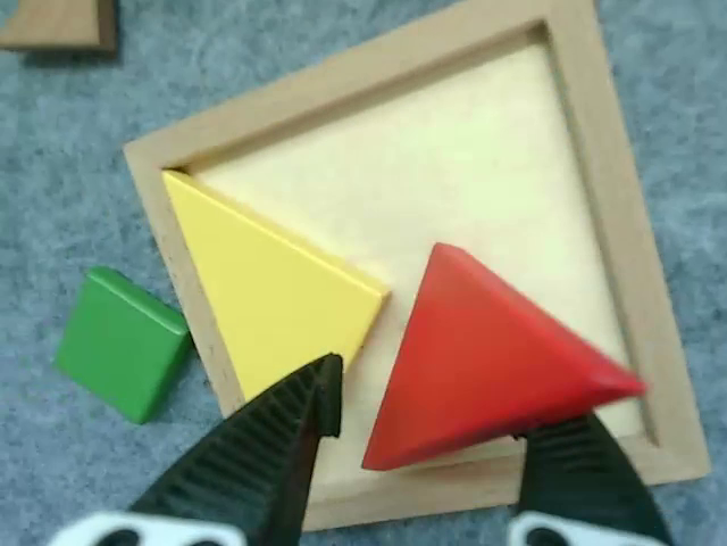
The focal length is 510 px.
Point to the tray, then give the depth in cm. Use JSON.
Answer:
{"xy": [340, 84], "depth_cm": 12.2}

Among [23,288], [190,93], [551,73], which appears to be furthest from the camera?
[23,288]

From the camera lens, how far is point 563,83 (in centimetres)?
11.4

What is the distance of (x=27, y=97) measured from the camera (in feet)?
0.49

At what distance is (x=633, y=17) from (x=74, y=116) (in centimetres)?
14.9

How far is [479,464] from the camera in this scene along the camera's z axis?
0.14m

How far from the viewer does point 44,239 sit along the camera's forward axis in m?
0.16

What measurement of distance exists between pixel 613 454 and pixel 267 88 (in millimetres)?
109

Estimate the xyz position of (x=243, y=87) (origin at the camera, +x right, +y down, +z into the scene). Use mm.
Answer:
(-35, -49, 136)

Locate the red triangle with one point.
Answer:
(477, 358)

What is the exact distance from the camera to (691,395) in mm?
118

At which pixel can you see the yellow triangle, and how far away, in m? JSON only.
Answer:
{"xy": [267, 289], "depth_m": 0.134}

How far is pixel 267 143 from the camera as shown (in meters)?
0.13

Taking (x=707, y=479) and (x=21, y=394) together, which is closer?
(x=707, y=479)

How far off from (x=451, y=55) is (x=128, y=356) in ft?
0.39

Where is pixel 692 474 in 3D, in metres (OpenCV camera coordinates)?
(0.074, 0.047, 0.121)

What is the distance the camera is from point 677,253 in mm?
121

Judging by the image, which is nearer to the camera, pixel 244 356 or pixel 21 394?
pixel 244 356

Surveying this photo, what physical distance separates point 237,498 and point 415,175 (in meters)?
0.08

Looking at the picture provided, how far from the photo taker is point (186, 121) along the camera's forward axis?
0.432ft
